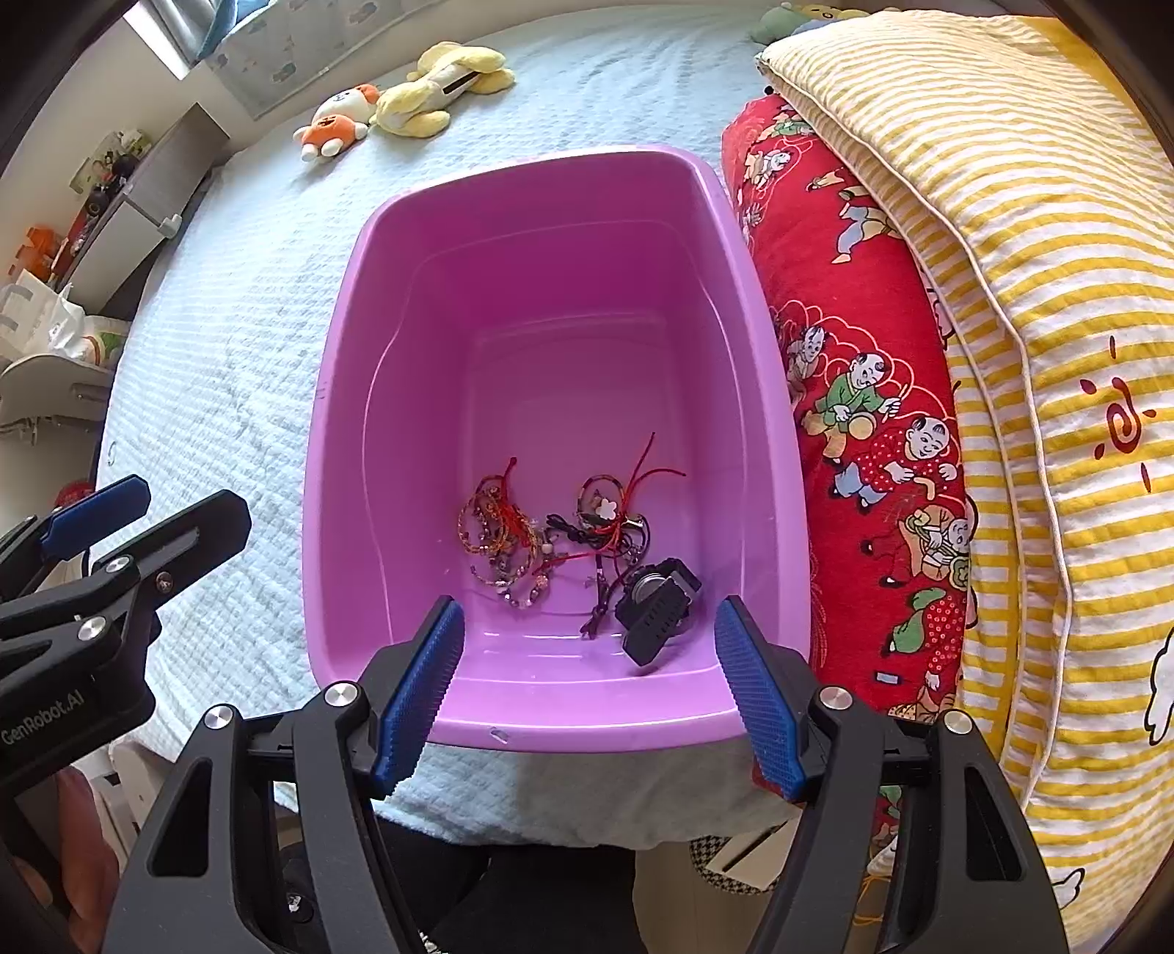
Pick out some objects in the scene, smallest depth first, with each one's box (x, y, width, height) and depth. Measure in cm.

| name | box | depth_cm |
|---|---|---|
| red patterned pillow | [723, 95, 248, 624] | 19.0 |
| red string bracelet | [536, 432, 152, 140] | 37.1 |
| purple plastic tub | [302, 148, 507, 604] | 40.7 |

